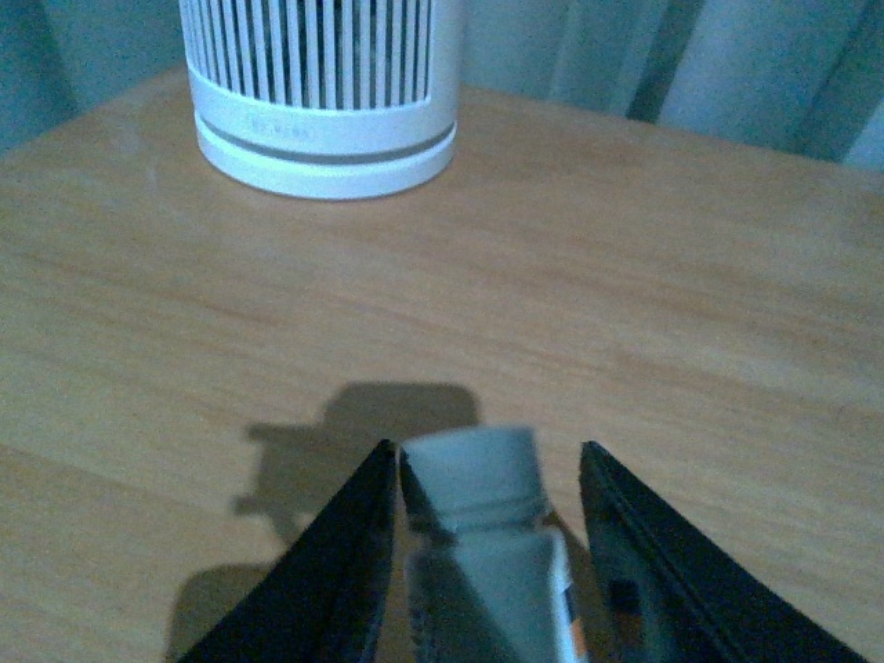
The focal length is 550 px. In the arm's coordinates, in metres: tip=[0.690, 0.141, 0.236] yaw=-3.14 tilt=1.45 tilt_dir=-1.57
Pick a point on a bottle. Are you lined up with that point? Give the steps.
Bottle: pixel (477, 540)
Where the gripper would land, going straight down: (485, 461)
Gap right in the picture ≈ -0.002 m
Gap up in the picture ≈ -0.018 m
Picture right, in the arm's axes = (cos(yaw), sin(yaw)) = (cos(-3.14), sin(-3.14)) = (-1.000, -0.002)
Picture up, in the arm's axes = (-sin(yaw), cos(yaw)) = (0.002, -1.000)
Move = gap right · picture right + gap up · picture up = -0.002 · (-1.000, -0.002) + (-0.018) · (0.002, -1.000) = (0.002, 0.018) m
Target = tip + move = (0.690, 0.141) + (0.002, 0.018) = (0.692, 0.159) m
Length of the move = √(0.002² + 0.018²) = 0.018 m
Lined up (within 0.02 m)? 0.018 < 0.02, so yes
